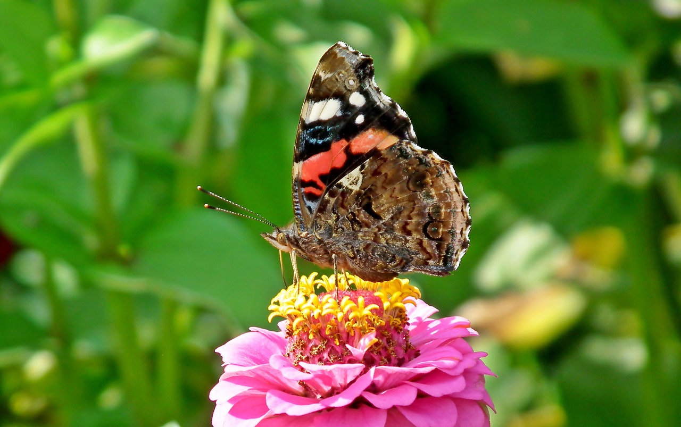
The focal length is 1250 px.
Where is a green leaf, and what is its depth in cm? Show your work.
Location: (211, 261)
Edge pixels: (147, 234), (276, 291)
Apparent span = √((276 - 147)² + (291 - 234)²) = 141 px
Real span ≈ 2.9 cm
Distance from the camera = focal length × real span / apparent span = 1250 × 2.9 / 141 = 25.7 cm
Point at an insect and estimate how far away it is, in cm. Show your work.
Location: (369, 182)
Edge pixels: (318, 64), (408, 270)
Apparent span = √((408 - 318)² + (270 - 64)²) = 225 px
Real span ≈ 3.9 cm
Distance from the camera = focal length × real span / apparent span = 1250 × 3.9 / 225 = 21.7 cm
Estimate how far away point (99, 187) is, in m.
0.26
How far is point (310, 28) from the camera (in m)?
0.29
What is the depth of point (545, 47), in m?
0.26
